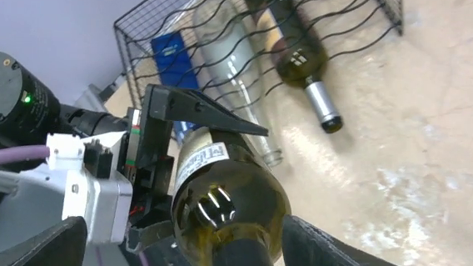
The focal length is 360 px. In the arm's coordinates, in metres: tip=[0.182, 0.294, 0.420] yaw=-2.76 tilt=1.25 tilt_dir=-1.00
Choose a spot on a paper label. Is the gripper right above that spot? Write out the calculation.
Paper label: at (210, 153)
Going straight down, the gripper lands at: (211, 255)
Gap right in the picture: about -0.013 m
Gap up in the picture: about 0.070 m
Picture right, in the arm's axes = (cos(yaw), sin(yaw)) = (cos(-2.76), sin(-2.76)) = (-0.928, -0.372)
Picture up, in the arm's axes = (-sin(yaw), cos(yaw)) = (0.372, -0.928)
Move = gap right * picture right + gap up * picture up = -0.013 * (-0.928, -0.372) + 0.070 * (0.372, -0.928) = (0.038, -0.060) m
New position = tip + move = (0.182, 0.294) + (0.038, -0.060) = (0.220, 0.234) m
Length of the move = sqrt(0.038^2 + (-0.060)^2) = 0.071 m
Lined up (within 0.02 m)? 0.071 >= 0.02, so no
